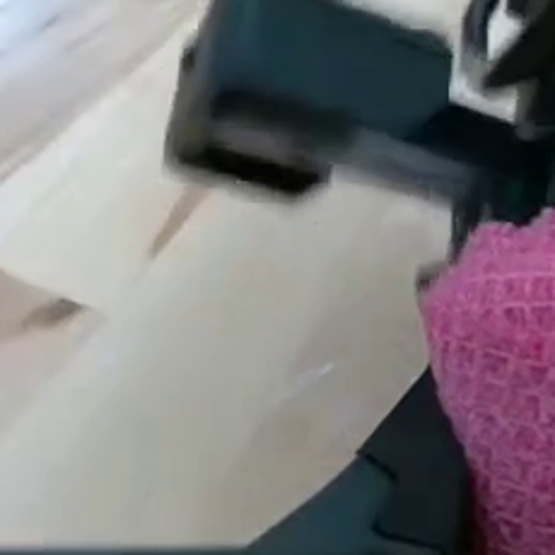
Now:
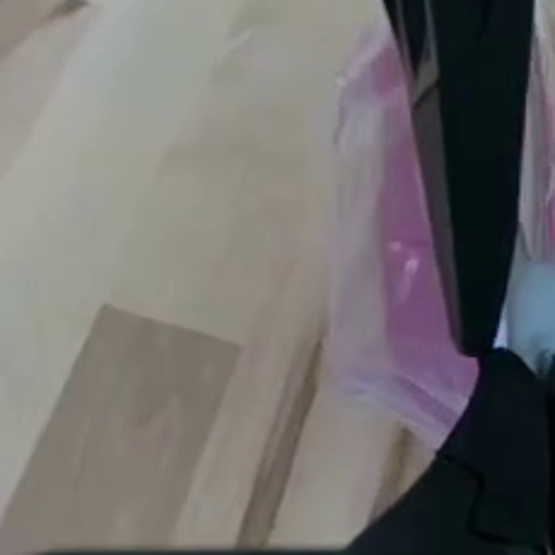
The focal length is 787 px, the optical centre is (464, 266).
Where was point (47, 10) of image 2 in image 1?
[27, 311]
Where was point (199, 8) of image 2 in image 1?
[250, 327]
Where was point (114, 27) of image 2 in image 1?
[120, 346]
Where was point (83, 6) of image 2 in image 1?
[79, 311]
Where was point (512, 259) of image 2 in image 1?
moved
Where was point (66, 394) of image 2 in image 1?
out of view
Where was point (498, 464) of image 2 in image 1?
on the gripper
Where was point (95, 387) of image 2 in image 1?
out of view
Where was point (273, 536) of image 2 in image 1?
out of view
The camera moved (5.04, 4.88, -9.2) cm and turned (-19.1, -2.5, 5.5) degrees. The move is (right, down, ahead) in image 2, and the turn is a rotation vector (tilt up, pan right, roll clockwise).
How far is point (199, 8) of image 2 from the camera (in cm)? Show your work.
Same point in image 1: (250, 327)
Lens distortion: small
Corrected for the turn = (250, 327) rotated by (19.1, 2.5, -5.5) degrees = (276, 81)
Disparity in x = 276 − 199 = 77 px
Pixels from centre = 276 − 464 = -188 px
Depth = (focal length × move right − pixels from centre × move ahead) ÷ disparity = (787 × 5.04 − (-188) × (-9.2)) ÷ 77 = (3966.48 − 1729.6) ÷ 77 = 2236.88 ÷ 77 = 29.1 cm
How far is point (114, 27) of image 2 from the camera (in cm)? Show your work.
Same point in image 1: (120, 346)
Lens distortion: small
Corrected for the turn = (120, 346) rotated by (19.1, 2.5, -5.5) degrees = (152, 113)
Disparity in y = 113 − 27 = 86 px
Pixels from centre = 113 − 266 = -153 px
Depth = (focal length × move down − pixels from centre × move ahead) ÷ disparity = (787 × 4.88 − (-153) × (-9.2)) ÷ 86 = (3840.56 − 1407.6) ÷ 86 = 2432.96 ÷ 86 = 28.3 cm
